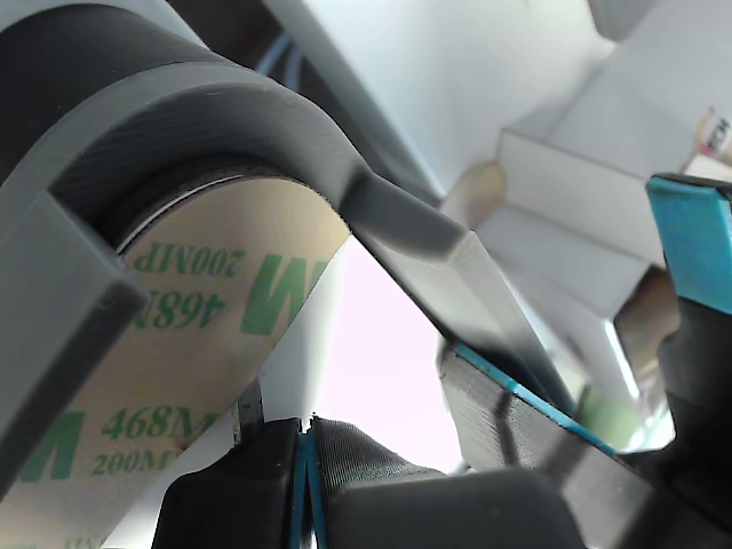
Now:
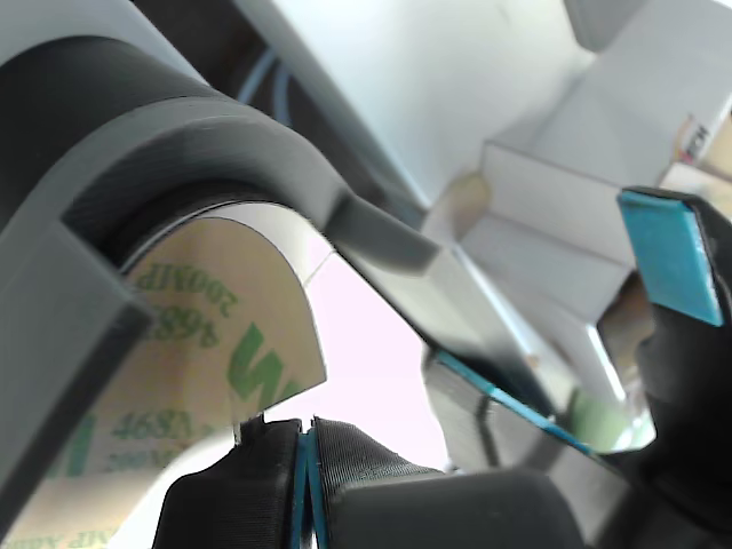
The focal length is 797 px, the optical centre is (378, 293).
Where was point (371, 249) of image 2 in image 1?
[388, 231]
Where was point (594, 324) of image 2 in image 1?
[610, 319]
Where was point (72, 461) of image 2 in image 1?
[57, 462]
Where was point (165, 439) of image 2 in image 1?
[160, 439]
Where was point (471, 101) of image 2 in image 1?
[489, 87]
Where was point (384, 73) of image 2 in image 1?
[400, 55]
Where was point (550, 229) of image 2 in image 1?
[568, 221]
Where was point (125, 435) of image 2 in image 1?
[116, 433]
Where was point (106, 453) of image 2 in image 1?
[95, 453]
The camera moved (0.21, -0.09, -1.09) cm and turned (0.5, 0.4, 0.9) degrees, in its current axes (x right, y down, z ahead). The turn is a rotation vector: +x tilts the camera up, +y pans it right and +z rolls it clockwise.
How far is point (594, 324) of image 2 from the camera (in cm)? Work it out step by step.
Match in image 1: (610, 319)
Lens distortion: too large to triangulate
Estimated depth ≈ 30.2 cm
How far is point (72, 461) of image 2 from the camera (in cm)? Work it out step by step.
Match in image 1: (57, 462)
Lens distortion: too large to triangulate
Estimated depth ≈ 10.4 cm
